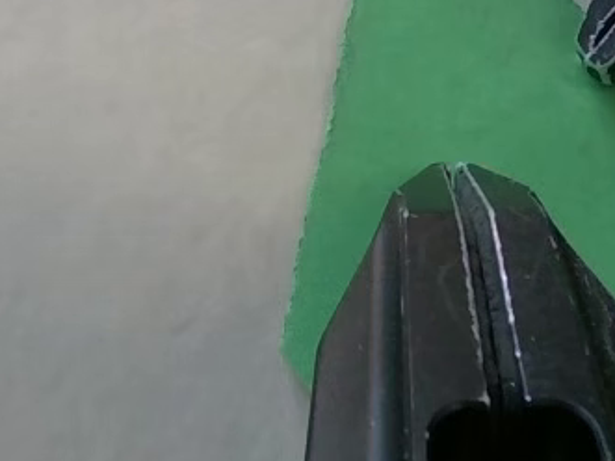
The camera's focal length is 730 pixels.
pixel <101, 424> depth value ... 8.7 centimeters.
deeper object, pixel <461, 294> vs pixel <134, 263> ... Pixel <134, 263>.
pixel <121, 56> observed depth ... 10.5 centimeters.
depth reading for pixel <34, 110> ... 10.1 centimeters.
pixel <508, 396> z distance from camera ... 6.0 centimeters.
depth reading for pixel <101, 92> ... 10.3 centimeters.
